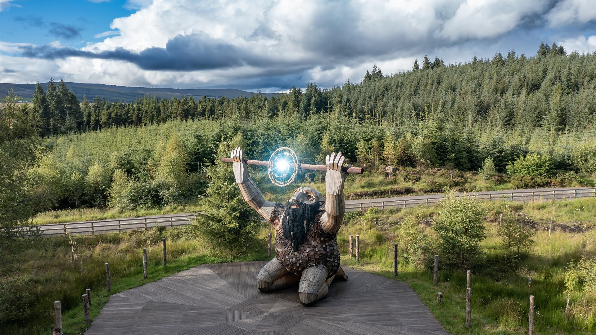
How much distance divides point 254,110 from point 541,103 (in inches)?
1877

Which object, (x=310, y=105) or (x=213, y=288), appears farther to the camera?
(x=310, y=105)

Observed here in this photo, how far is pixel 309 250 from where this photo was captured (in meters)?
9.01

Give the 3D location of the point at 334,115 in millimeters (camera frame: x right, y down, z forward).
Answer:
(4017, -5761, 37625)

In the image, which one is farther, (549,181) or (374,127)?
(374,127)

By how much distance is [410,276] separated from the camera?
10.9 metres

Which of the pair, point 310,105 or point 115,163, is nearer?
point 115,163

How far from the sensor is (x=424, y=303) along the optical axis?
9039 millimetres

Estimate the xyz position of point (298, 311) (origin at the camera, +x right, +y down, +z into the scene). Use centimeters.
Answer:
(1, 361, 858)

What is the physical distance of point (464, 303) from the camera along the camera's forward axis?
351 inches

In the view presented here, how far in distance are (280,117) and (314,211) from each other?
95.1 ft

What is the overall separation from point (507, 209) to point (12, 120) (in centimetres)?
1640

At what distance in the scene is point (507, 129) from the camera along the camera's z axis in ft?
178

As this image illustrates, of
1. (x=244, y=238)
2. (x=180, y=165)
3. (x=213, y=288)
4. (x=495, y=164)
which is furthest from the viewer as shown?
(x=495, y=164)

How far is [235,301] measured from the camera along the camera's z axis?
30.1ft

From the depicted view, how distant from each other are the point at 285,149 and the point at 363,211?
43.3 feet

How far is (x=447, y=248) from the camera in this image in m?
11.1

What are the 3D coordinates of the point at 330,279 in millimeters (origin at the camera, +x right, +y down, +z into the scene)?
(900, 3135, 9570)

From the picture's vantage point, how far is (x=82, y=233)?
17.1 m

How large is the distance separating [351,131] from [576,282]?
26.7 m

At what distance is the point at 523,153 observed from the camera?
113 ft

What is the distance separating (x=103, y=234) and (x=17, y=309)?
24.7 feet

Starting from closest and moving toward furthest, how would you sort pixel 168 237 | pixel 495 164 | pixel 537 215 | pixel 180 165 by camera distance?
1. pixel 168 237
2. pixel 537 215
3. pixel 180 165
4. pixel 495 164
